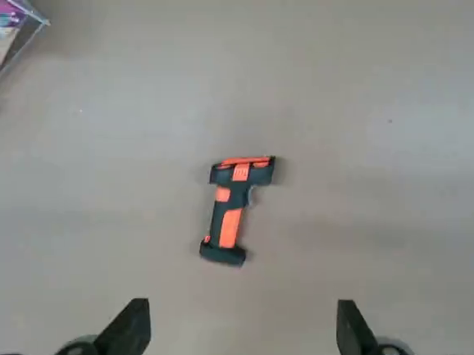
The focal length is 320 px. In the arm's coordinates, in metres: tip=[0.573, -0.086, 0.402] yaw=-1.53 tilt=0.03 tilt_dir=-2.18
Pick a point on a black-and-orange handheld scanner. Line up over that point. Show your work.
Black-and-orange handheld scanner: pixel (234, 175)
Going straight down, the gripper lands at: (255, 197)
Error right in the image ≈ -0.032 m
Error up in the image ≈ 0.041 m
Image right, in the arm's axes = (cos(yaw), sin(yaw)) = (cos(-1.53), sin(-1.53)) = (0.041, -0.999)
Image up, in the arm's axes = (-sin(yaw), cos(yaw)) = (0.999, 0.041)
Move = error right × image right + error up × image up = -0.032 × (0.041, -0.999) + 0.041 × (0.999, 0.041) = (0.040, 0.034) m
Target = tip + move = (0.573, -0.086) + (0.040, 0.034) = (0.613, -0.052) m
Length of the move = √(0.040² + 0.034²) = 0.052 m
Lined up already (within 0.02 m)? 0.052 ≥ 0.02, so no
